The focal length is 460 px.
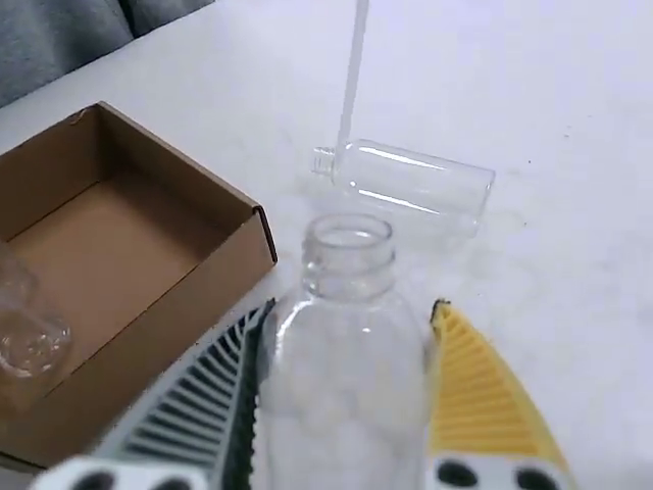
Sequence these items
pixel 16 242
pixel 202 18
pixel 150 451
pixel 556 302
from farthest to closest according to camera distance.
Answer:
pixel 202 18 → pixel 16 242 → pixel 556 302 → pixel 150 451

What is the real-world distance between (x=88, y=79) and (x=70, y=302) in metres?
0.27

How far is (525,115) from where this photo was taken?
0.36 m

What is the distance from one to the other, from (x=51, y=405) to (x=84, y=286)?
0.11 m

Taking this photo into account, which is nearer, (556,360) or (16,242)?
(556,360)

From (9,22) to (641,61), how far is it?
1.686 feet

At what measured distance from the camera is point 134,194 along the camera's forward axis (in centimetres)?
33.3

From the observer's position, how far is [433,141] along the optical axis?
0.35 m

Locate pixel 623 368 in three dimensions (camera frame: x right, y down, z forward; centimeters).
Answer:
(14.6, 6.0, 22.8)

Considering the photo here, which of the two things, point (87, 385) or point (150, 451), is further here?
point (87, 385)

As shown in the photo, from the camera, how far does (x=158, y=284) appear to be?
28.3 centimetres

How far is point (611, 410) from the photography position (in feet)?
0.71

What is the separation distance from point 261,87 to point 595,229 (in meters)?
0.29

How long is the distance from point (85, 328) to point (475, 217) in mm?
246

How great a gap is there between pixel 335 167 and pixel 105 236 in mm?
165

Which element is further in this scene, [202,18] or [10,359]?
[202,18]

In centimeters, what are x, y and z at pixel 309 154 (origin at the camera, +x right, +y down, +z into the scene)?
(-1.4, -7.0, 35.1)

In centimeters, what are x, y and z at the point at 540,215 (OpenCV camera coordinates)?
(13.5, -1.9, 29.3)

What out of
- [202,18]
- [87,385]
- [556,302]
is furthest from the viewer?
[202,18]

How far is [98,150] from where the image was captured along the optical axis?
1.062 feet

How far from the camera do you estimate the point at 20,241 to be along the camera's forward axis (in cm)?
30.6

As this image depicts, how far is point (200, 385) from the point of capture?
3.70 inches

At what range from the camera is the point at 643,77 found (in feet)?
1.25
